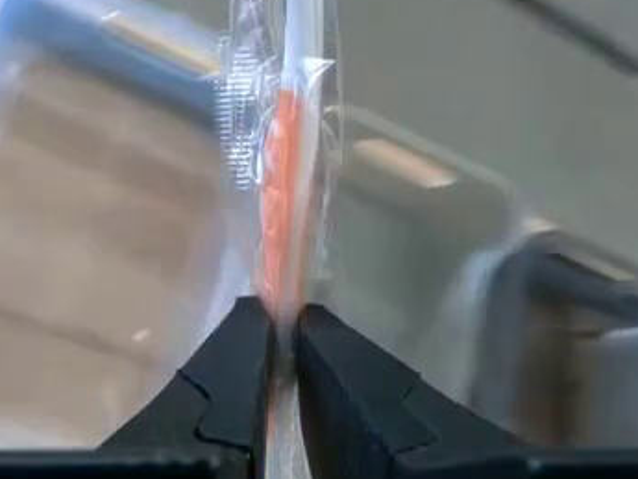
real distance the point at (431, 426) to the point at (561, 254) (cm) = 36
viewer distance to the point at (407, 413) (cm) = 7
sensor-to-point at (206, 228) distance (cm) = 33
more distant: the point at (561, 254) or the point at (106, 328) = point at (561, 254)
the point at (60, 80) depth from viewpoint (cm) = 29
